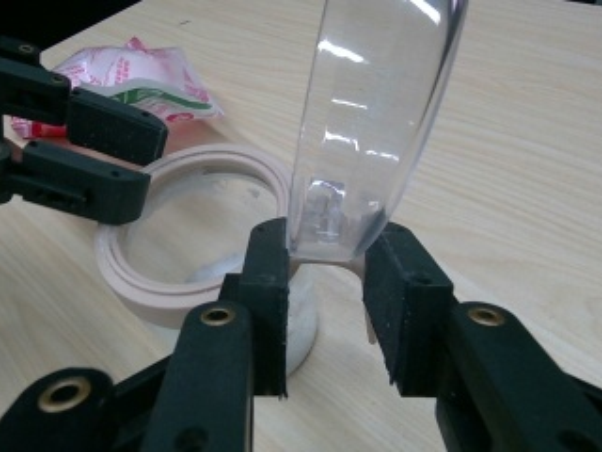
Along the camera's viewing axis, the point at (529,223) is 25cm out.
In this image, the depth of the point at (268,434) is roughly 19cm.
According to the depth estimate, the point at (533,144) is 29cm from the camera.
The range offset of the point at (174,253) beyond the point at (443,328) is 18cm.
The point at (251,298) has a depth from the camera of 7cm.
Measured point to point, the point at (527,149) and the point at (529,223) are 7cm apart.
